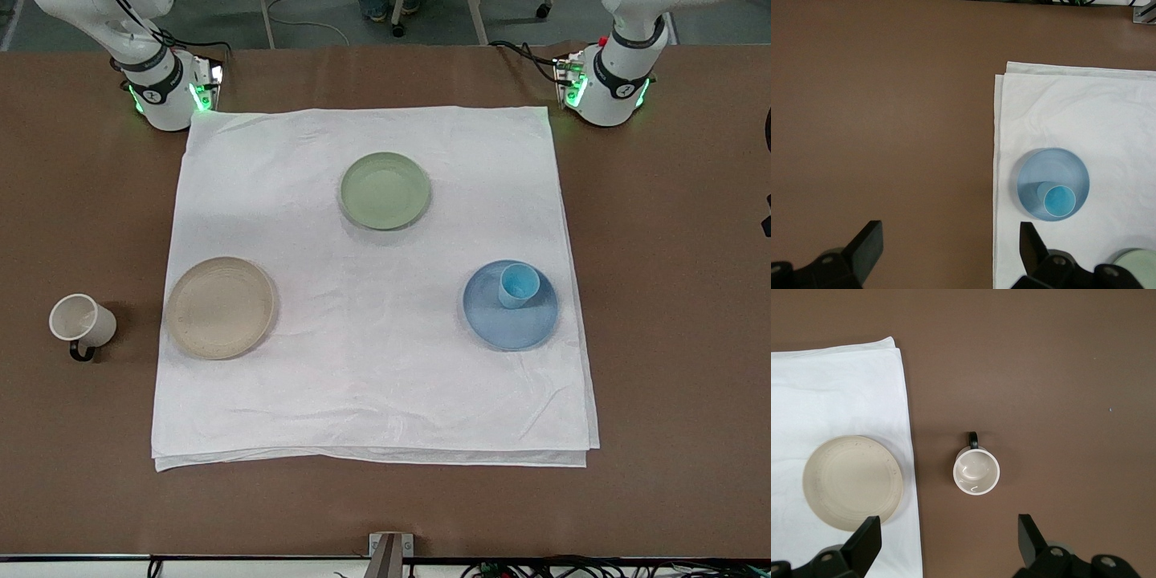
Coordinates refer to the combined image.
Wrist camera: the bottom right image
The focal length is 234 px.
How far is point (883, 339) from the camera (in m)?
0.52
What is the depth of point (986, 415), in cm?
54.4
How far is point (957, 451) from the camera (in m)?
0.55
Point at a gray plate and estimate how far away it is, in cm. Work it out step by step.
Position in the image: (853, 483)
Edge pixels: (805, 497), (899, 467)
Size in pixels = √((899 - 805)² + (497 - 467)²) = 99 px
True size ≈ 22.3 cm
Distance = focal length × true size / size in pixels = 234 × 22.3 / 99 = 52.7 cm
